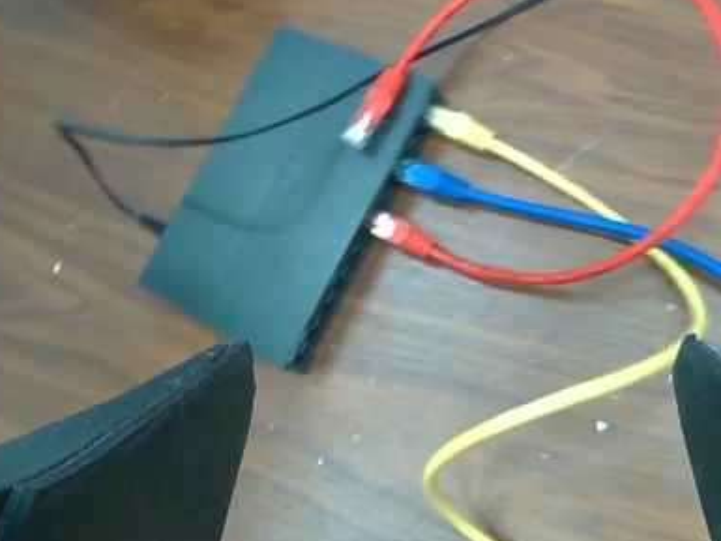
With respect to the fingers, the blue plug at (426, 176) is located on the left.
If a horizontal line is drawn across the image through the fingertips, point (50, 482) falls below it.
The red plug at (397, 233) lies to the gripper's left.
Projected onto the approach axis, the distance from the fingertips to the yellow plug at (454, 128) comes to 204 millimetres.
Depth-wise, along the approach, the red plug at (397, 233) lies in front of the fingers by 162 millimetres.
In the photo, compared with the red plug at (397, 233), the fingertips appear lower.
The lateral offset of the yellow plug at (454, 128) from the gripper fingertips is 6 millimetres to the left.
